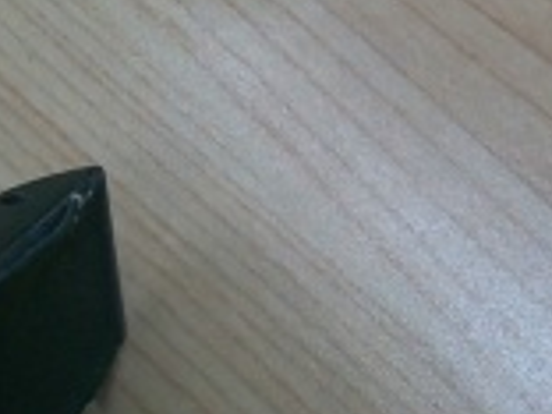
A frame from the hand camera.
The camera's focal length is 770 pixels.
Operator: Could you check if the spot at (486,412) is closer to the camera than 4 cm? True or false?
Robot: false
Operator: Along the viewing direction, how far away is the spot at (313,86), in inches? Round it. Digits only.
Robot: 5
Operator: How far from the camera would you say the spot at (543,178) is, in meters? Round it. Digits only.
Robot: 0.10
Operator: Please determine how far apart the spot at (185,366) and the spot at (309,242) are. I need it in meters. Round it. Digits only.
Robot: 0.02
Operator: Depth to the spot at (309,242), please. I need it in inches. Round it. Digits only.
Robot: 4
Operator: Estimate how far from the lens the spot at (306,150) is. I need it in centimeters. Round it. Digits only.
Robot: 11
